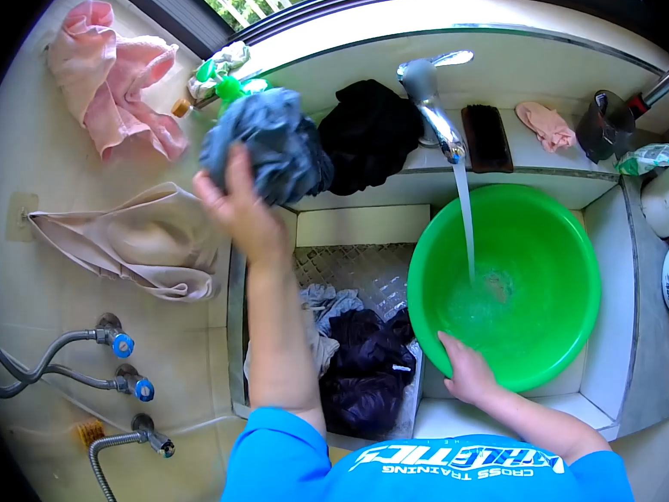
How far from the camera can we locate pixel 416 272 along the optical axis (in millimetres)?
434

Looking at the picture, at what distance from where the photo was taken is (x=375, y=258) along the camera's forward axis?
22.82 inches

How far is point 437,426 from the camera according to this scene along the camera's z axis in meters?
0.364

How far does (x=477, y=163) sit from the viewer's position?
34.4cm

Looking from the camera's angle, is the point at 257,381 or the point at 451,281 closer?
the point at 257,381

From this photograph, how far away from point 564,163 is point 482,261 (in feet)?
0.875

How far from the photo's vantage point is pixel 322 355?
1.249 ft

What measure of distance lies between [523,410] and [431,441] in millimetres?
171

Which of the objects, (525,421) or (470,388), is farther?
(470,388)

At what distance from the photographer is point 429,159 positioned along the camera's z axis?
398 millimetres

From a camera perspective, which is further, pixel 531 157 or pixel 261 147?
pixel 531 157

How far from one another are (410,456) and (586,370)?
1.738 ft

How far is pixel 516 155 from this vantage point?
33.0 centimetres

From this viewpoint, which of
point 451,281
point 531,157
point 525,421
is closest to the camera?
point 525,421

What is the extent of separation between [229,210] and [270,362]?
162 mm

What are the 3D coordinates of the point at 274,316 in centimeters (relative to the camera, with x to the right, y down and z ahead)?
(-6.2, 6.6, 26.0)

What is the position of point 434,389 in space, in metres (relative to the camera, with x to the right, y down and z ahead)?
(0.217, 0.313, 0.508)

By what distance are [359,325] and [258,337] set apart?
0.712 ft

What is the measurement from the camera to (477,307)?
488mm

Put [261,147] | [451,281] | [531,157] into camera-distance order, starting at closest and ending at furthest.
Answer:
[261,147] → [531,157] → [451,281]

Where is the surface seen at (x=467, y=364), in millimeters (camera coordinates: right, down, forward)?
(211, 184, 360)

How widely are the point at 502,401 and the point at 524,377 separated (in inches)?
7.37

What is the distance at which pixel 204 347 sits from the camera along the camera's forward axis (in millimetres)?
446
